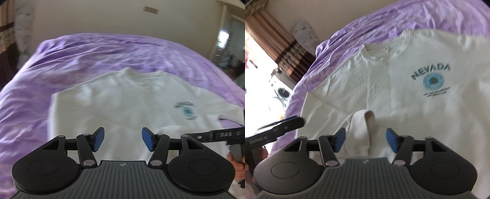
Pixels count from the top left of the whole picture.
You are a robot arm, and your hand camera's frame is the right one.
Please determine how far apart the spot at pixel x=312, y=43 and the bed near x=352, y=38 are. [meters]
1.477 meters
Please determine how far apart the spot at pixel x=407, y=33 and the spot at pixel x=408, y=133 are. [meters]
0.318 meters
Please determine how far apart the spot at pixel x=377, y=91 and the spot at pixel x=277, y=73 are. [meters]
2.106 meters
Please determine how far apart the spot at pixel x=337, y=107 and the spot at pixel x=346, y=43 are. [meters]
0.385 meters
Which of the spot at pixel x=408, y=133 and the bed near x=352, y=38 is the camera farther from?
The bed near x=352, y=38
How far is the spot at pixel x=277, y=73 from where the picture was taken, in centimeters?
152.7 centimeters
